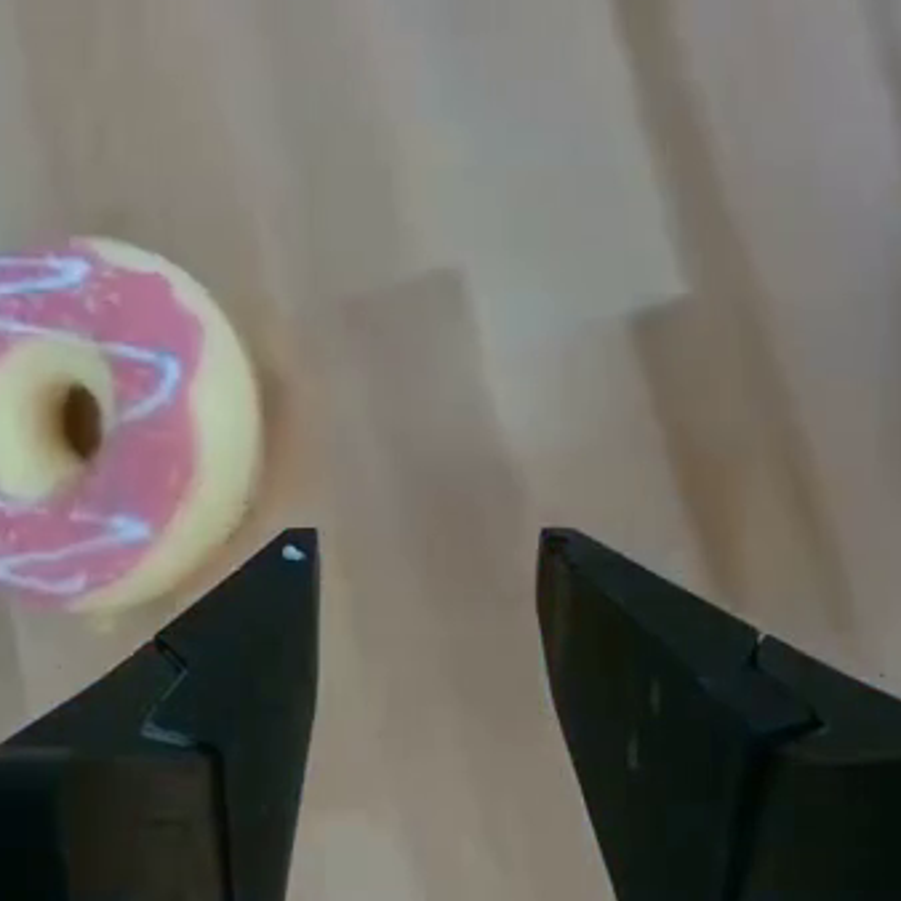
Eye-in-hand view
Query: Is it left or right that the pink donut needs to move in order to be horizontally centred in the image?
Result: right
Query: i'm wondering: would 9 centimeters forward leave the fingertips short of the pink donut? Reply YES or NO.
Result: NO
